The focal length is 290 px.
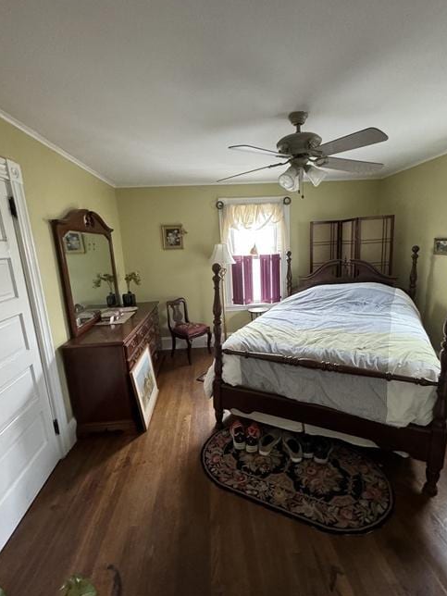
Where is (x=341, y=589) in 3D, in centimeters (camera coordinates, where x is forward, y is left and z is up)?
(134, -56, -137)

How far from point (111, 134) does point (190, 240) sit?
6.70 feet

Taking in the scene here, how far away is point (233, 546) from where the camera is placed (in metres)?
1.57

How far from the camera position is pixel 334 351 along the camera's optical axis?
80.5 inches

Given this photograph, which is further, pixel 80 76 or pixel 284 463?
pixel 284 463

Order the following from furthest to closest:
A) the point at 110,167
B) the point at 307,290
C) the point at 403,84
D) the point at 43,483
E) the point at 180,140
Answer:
1. the point at 307,290
2. the point at 110,167
3. the point at 180,140
4. the point at 43,483
5. the point at 403,84

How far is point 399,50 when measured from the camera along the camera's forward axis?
55.6 inches

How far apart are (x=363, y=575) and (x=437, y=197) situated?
3565 mm

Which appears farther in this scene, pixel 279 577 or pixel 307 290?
pixel 307 290

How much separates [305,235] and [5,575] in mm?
4355

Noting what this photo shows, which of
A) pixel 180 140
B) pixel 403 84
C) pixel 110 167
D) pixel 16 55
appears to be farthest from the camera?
pixel 110 167

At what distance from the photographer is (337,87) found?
1.73 m

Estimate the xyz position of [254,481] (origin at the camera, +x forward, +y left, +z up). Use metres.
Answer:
(1.97, -0.22, -1.25)

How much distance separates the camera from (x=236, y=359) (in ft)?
7.61

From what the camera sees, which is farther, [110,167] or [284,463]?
[110,167]

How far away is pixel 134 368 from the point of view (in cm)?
265

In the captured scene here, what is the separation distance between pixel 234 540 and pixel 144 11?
2.51 meters

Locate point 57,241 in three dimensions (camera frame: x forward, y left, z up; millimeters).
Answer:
(2405, 1315, 453)

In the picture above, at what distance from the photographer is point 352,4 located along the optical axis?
1136 millimetres

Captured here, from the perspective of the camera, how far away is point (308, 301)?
12.0ft

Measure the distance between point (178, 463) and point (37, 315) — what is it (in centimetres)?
149

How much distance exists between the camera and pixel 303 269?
442 cm

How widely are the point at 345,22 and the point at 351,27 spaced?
0.14 feet
